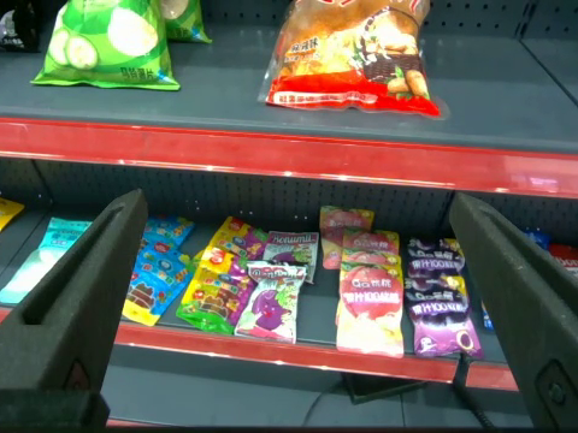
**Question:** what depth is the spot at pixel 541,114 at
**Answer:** 41.7 cm

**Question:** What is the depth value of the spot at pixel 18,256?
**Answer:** 78.1 cm

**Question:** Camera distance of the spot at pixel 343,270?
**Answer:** 71.5 cm

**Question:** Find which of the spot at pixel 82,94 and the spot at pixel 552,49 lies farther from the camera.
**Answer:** the spot at pixel 552,49

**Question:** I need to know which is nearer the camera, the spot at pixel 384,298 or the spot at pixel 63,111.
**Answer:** the spot at pixel 63,111

